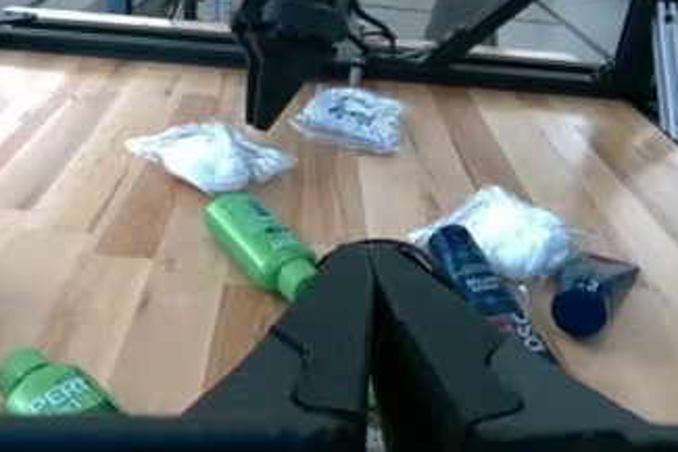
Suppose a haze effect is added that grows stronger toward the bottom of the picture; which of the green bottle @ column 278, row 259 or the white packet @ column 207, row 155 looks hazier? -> the green bottle
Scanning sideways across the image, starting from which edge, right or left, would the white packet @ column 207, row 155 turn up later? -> right
